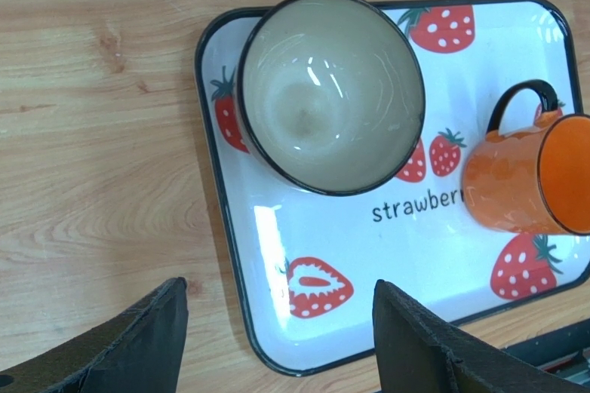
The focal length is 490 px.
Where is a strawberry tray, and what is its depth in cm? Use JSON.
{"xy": [317, 244], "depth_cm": 37.5}
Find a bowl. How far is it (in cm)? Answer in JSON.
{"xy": [330, 97], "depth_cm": 36.3}
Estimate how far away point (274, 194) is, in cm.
36.2
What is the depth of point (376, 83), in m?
0.34
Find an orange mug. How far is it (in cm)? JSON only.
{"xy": [558, 161], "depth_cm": 38.9}
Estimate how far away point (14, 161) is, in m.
0.31
